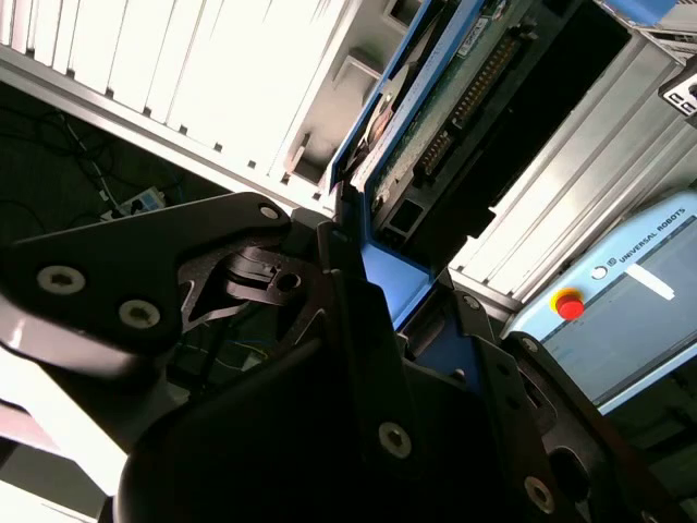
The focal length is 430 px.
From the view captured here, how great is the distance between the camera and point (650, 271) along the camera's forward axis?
0.494m

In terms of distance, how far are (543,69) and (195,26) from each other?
0.397 meters

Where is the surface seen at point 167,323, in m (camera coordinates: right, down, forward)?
(-0.029, 0.010, 0.069)

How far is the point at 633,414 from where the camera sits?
6.166 ft

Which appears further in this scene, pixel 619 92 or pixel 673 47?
pixel 619 92

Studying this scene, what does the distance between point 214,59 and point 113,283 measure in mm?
415

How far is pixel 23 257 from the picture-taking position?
6.7 centimetres

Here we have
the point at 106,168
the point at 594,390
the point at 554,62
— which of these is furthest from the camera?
the point at 106,168

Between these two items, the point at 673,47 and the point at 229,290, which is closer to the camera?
the point at 229,290

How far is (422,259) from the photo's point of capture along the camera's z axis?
0.447 ft

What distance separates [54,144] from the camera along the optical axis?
1.321m

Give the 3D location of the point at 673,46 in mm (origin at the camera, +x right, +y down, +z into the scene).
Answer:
(285, -186, 372)

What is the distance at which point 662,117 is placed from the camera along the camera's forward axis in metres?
0.438

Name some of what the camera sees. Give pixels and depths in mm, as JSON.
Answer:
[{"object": "disk", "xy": [436, 120], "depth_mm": 127}]

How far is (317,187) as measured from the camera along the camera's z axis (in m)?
0.486

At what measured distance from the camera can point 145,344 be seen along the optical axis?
0.065 metres

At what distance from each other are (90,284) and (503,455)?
7.6 cm

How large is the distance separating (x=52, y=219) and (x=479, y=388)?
5.617 feet
